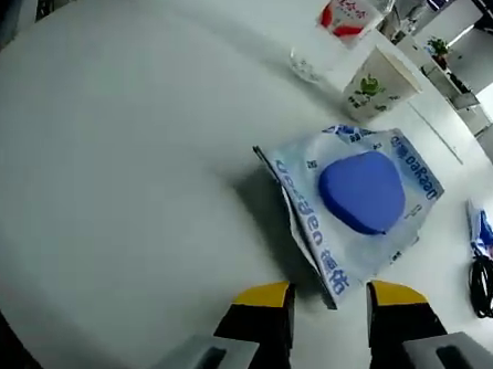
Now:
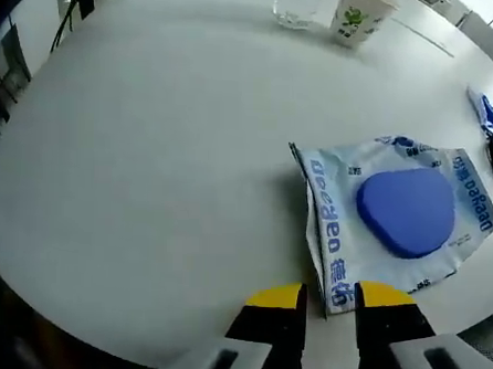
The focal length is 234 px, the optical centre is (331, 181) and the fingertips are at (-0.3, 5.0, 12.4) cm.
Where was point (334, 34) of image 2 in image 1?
[344, 101]
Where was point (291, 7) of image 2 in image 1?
[309, 55]
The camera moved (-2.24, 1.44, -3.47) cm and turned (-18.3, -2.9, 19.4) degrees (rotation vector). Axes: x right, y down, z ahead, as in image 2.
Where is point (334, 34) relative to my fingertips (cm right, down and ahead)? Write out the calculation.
In image 1: (344, 101)
Lens distortion: too large to triangulate
Estimated depth ~ 25.3 cm
Right of the camera ~ 0.4 cm
Down from the camera ~ -18.5 cm
Offset = (right, down, depth) - fingertips = (0.4, -18.5, 25.3) - (-0.3, 5.0, 12.4) = (0.7, -23.5, 12.9) cm
Between the fingers? no
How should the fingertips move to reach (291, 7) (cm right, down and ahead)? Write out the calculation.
In image 1: (309, 55)
Lens distortion: too large to triangulate
Estimated depth ~ 20.8 cm
Right of the camera ~ -4.5 cm
Down from the camera ~ -19.8 cm
Offset = (right, down, depth) - fingertips = (-4.5, -19.8, 20.8) - (-0.3, 5.0, 12.4) = (-4.2, -24.8, 8.4) cm
Between the fingers? no
